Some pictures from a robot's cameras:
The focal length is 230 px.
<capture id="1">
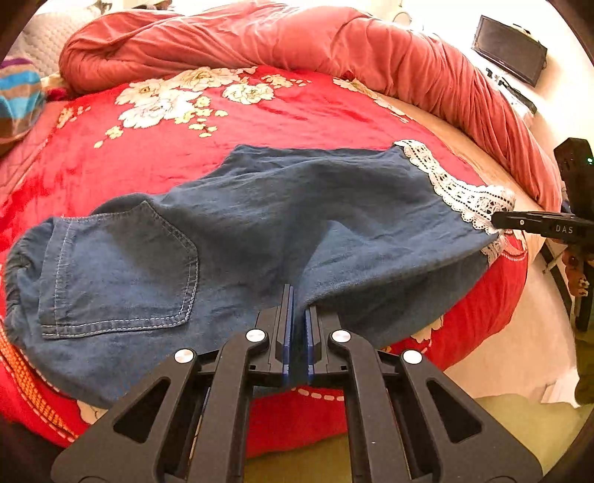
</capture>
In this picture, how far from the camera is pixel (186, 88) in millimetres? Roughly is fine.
363
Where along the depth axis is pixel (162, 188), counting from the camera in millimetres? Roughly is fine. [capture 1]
194
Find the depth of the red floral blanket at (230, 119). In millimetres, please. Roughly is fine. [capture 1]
300
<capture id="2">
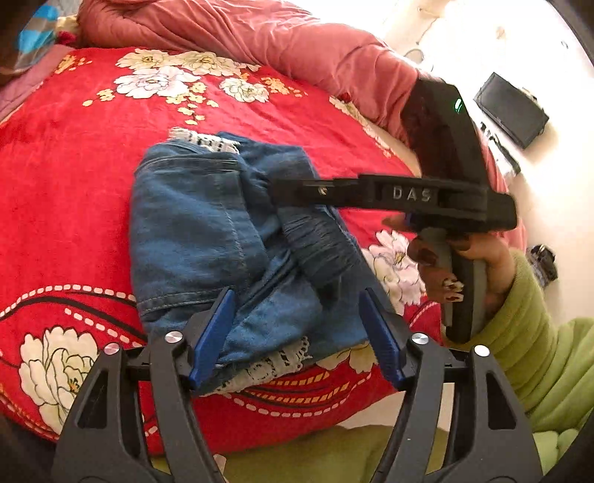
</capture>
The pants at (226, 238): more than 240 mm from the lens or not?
no
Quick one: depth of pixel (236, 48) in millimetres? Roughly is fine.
428
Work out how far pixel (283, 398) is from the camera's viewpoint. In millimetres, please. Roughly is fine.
123
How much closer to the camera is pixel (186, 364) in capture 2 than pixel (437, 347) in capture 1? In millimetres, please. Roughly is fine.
86
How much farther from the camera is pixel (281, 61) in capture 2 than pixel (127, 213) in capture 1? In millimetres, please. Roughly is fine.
348
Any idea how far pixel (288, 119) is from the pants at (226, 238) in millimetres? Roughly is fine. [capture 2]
333
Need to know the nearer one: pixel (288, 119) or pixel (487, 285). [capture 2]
pixel (487, 285)
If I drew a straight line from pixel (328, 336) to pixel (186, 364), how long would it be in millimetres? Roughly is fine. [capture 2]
100
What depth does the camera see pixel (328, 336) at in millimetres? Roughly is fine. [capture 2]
140
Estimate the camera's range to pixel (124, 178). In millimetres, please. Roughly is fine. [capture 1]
194
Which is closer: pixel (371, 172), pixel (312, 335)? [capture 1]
pixel (312, 335)
